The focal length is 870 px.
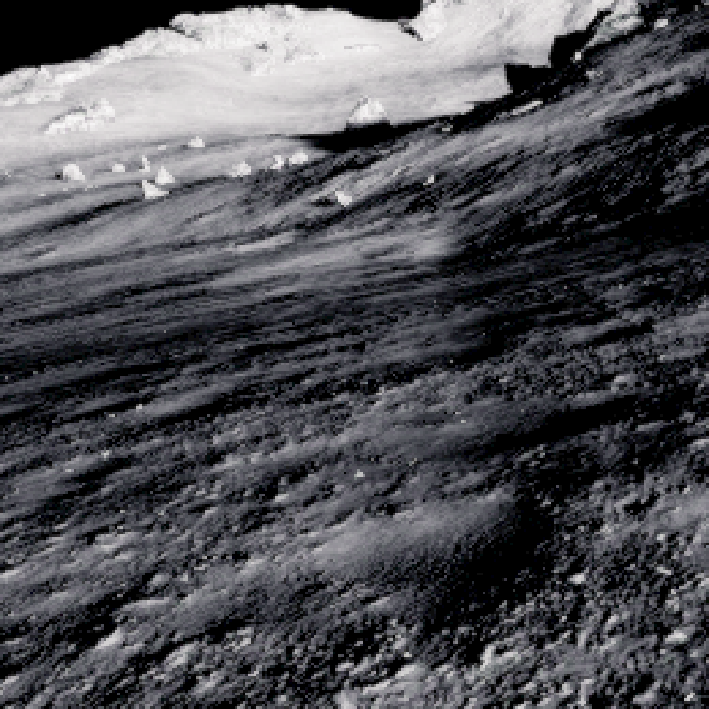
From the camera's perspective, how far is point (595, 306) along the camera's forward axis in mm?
8355

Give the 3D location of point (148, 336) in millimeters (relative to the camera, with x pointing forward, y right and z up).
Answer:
(12894, -2780, 144)

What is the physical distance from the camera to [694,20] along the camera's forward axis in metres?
57.7

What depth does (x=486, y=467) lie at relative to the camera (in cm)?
419

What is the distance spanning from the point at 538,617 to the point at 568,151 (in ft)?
109

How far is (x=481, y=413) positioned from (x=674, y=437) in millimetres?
1405

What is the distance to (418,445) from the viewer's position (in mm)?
4799

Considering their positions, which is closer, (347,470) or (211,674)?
(211,674)

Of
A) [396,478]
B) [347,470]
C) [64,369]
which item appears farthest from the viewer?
[64,369]

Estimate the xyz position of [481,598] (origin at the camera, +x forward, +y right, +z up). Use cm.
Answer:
(290, 44, -85)

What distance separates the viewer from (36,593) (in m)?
3.72

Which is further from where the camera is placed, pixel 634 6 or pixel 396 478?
pixel 634 6

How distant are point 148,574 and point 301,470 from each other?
1227 millimetres

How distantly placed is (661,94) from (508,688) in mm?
44315

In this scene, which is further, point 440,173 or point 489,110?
point 489,110

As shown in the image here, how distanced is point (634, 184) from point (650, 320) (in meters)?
19.1

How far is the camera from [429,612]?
289cm

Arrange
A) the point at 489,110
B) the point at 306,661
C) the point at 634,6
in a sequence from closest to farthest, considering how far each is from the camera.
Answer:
the point at 306,661 → the point at 489,110 → the point at 634,6

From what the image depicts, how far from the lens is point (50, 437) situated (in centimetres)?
674

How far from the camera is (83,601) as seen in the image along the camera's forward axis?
3.55 metres

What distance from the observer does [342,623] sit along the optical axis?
9.66 feet

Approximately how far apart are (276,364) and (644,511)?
531 centimetres

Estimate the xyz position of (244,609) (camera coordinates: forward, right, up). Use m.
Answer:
(3.20, -0.40, -0.95)
